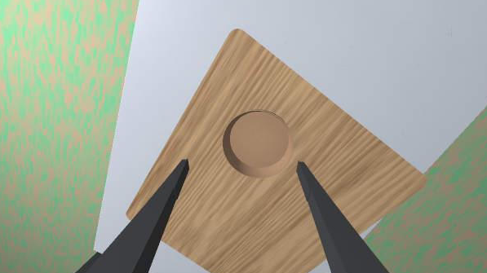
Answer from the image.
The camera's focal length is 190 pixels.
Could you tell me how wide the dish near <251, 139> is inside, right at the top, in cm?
11
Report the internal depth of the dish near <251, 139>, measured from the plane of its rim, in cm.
3
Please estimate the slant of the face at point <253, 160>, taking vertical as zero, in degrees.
90
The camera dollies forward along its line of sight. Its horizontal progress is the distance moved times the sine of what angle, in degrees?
19
